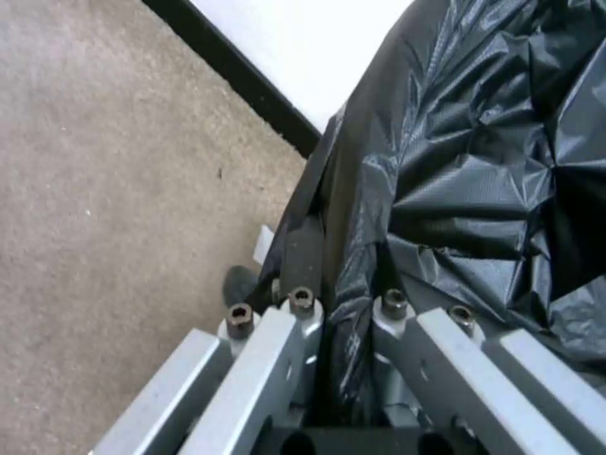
est. distance the surface at <95, 191> to the surface at <174, 205> (mm):
91
the surface at <281, 153> vs the surface at <95, 191> farther:
surface at <281, 153>
farther from camera (the surface at <54, 283> vs the surface at <397, 333>):
surface at <54, 283>
closer to camera (the surface at <230, 75> vs the surface at <174, 205>):
surface at <174, 205>
distance camera to the surface at <58, 245> (mm):
332
straight-line distance the surface at <54, 283> to the surface at <281, 153> (mm):
361
